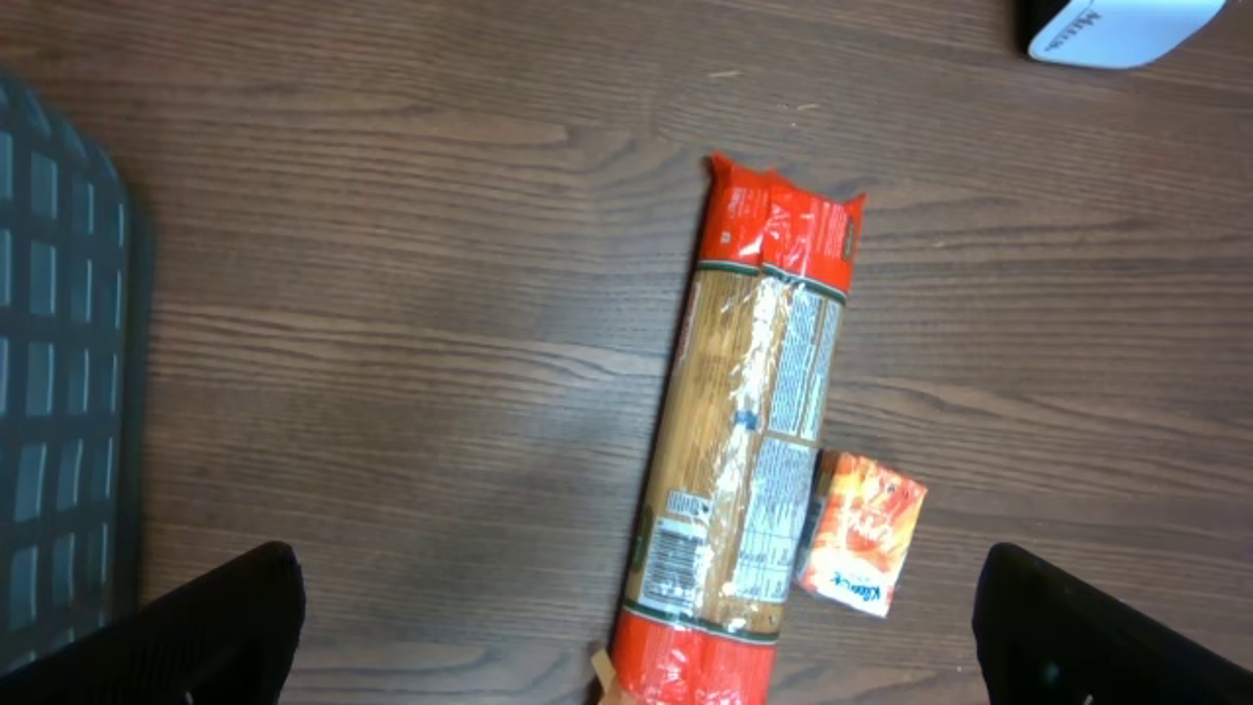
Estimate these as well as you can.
If the grey grid should be pushed toward the small orange packet at (x=868, y=500), do the fingers go on its left or right side in the camera image? -> Left
In a Ken Burns effect going from the grey grid to the small orange packet at (x=868, y=500), does the view drift left or right? -> Right
In a Cartesian frame with y pointing up over the image, would subtracting the y of the small orange packet at (x=868, y=500) from the y of the grey grid give a positive or negative number? -> Positive
Suppose the wrist-camera picture is spun 180 degrees. Of the small orange packet at (x=868, y=500) or the grey grid, which ends up closer to the image's top? -> The small orange packet
